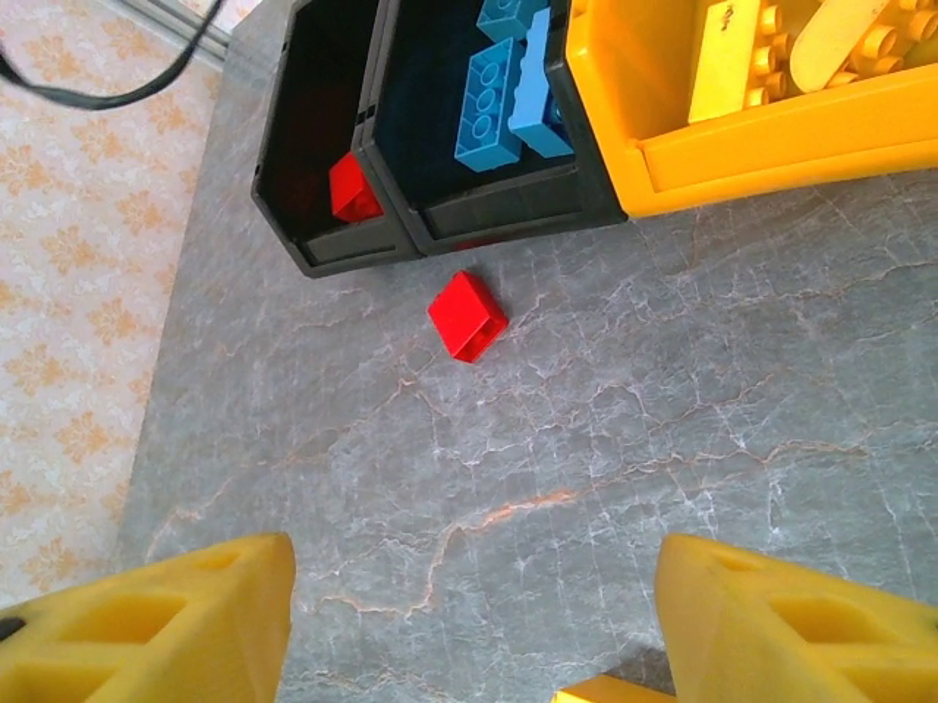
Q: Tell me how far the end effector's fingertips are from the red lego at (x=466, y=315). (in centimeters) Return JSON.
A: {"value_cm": 21.0}
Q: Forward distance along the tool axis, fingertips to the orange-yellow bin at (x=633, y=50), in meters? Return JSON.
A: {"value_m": 0.170}
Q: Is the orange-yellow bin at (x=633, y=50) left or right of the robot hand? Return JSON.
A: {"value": "right"}
